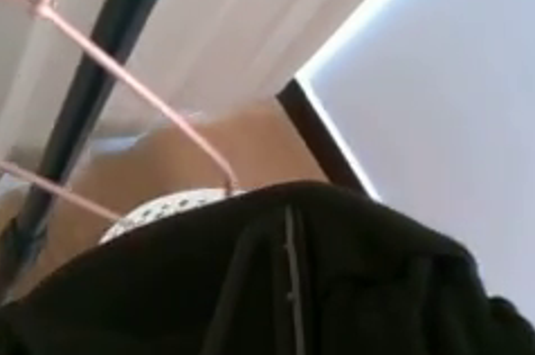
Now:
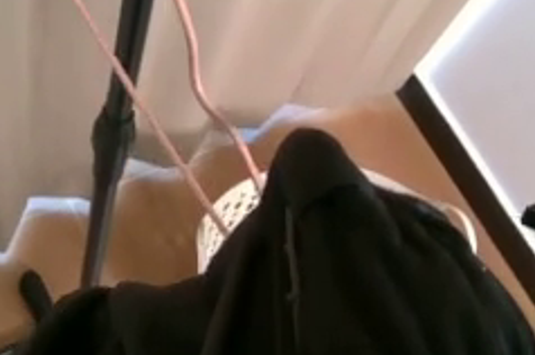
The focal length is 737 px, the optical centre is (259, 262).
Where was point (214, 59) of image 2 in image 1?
hidden
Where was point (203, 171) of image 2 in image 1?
[88, 179]
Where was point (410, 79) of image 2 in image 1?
[290, 83]
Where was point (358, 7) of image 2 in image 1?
[243, 22]
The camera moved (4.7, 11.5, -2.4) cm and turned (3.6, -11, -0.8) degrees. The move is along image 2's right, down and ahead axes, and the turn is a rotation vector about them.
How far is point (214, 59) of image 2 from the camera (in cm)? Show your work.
In image 1: hidden, so can't triangulate
Estimated depth ≈ 119.2 cm
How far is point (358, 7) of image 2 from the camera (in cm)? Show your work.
In image 1: (243, 22)
Lens distortion: small
Without the rotation = (243, 22) rotated by (-3.6, 11, 0.8) degrees = (388, 70)
Shift in y = 70 - 7 = 63 px
Pixels from centre = 70 - 262 = -192 px
Depth = (focal length · move down - pixels from centre · move ahead) / shift = (737 · 11.5 - (-192) · (-2.4)) / 63 = (8475.5 - 460.8) / 63 = 8014.7 / 63 = 127.2 cm
